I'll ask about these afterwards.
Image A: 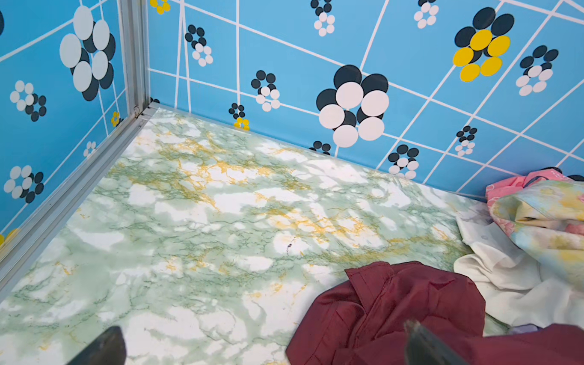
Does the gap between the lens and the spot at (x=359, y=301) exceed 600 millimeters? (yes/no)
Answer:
no
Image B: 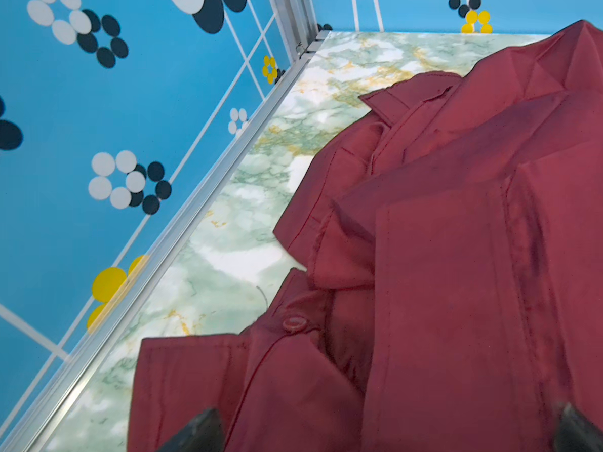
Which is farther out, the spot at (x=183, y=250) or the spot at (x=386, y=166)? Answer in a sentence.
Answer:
It would be the spot at (x=183, y=250).
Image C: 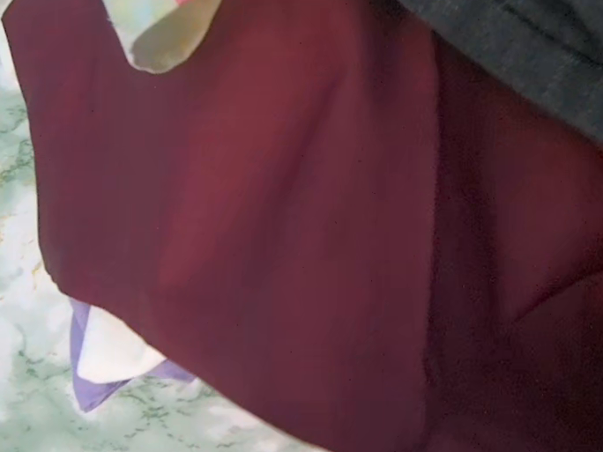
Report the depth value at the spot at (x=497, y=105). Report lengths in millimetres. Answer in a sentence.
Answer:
The depth is 142 millimeters.
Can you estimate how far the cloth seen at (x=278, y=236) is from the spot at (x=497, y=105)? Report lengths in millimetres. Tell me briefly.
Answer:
63 millimeters or so.
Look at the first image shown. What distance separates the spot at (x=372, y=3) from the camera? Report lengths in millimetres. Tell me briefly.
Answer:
509 millimeters, roughly.
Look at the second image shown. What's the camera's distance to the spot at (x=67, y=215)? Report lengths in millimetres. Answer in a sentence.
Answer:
The camera is 301 millimeters from the spot at (x=67, y=215).
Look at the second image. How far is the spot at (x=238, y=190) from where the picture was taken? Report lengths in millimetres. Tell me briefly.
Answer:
Depth: 307 millimeters.
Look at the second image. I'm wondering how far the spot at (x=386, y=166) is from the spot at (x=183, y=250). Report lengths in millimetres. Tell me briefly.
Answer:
Roughly 164 millimeters.
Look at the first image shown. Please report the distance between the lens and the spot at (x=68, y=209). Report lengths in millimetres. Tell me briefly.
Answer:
380 millimeters.
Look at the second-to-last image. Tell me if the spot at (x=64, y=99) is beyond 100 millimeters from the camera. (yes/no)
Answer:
yes
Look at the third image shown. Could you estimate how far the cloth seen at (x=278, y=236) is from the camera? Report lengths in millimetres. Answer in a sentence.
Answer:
It's roughly 153 millimeters from the lens.
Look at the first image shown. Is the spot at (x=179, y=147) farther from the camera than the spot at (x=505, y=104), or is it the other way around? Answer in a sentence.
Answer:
That's the spot at (x=505, y=104).
